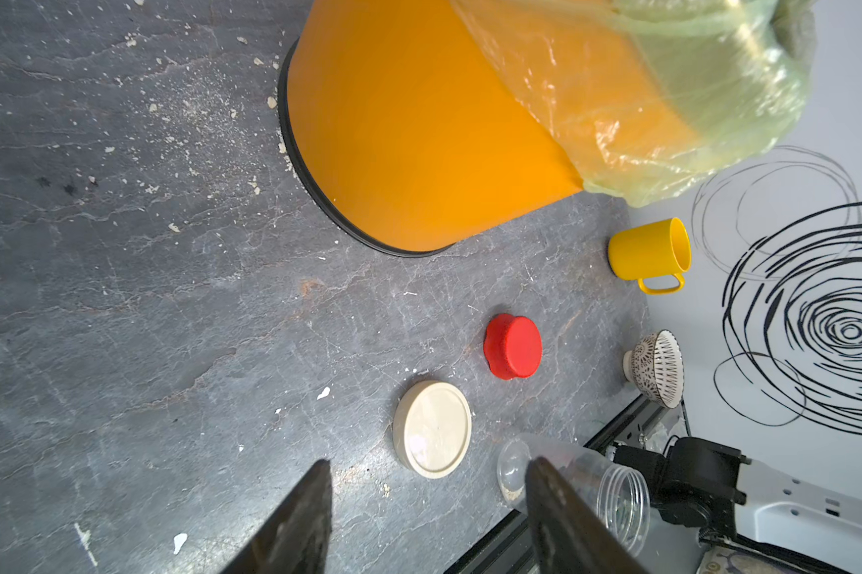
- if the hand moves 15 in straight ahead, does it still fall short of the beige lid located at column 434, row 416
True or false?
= False
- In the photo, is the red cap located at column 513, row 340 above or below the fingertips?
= Above
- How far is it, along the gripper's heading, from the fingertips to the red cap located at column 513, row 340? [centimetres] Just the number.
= 24
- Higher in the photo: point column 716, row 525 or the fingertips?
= The fingertips
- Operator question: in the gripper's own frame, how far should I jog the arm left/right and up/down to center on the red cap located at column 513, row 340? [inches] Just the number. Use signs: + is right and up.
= [+4, -5]
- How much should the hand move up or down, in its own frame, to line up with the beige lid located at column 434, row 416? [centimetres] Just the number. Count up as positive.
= -16
